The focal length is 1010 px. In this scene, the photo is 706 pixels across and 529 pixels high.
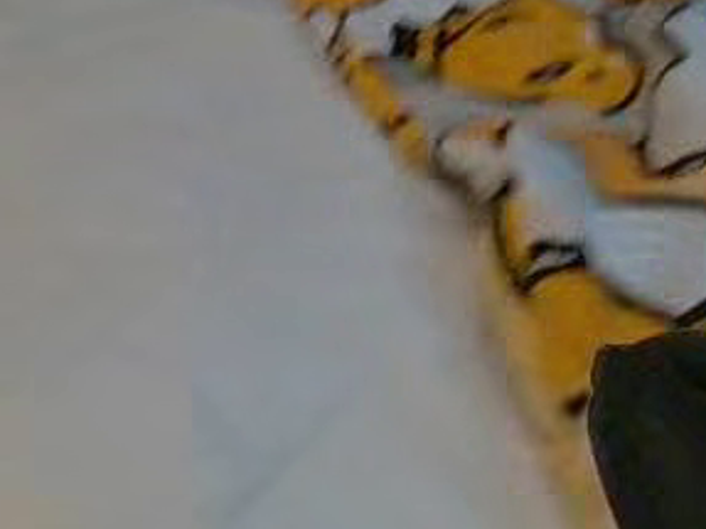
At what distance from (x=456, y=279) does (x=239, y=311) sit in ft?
0.29

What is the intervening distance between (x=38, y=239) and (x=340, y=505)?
8.04 inches

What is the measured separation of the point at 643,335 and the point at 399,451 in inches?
3.42

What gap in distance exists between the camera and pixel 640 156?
1.457ft

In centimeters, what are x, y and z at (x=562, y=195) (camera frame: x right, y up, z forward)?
(7.8, 2.6, 40.0)

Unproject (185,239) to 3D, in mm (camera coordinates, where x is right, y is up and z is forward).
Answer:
(-74, 10, 439)

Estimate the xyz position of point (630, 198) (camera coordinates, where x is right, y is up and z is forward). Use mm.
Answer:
(105, 25, 409)

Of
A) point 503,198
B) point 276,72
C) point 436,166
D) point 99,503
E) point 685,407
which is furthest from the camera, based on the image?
point 276,72

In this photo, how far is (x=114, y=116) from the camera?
1.751 feet

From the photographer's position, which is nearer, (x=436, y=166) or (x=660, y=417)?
(x=660, y=417)

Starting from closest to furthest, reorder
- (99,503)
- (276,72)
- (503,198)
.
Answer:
1. (99,503)
2. (503,198)
3. (276,72)

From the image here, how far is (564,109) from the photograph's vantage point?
19.08 inches

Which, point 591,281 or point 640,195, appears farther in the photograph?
point 640,195

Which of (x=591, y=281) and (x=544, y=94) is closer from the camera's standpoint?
(x=591, y=281)

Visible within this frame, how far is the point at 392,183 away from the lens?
470mm

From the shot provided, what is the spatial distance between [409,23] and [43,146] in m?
0.21

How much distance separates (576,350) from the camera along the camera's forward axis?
34.4 cm

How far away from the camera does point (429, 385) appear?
1.197ft

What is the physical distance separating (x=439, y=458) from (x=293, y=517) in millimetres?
53

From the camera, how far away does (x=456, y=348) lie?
381 mm

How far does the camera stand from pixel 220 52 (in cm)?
58.8

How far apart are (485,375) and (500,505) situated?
0.06 metres

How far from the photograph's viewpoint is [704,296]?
0.35 m
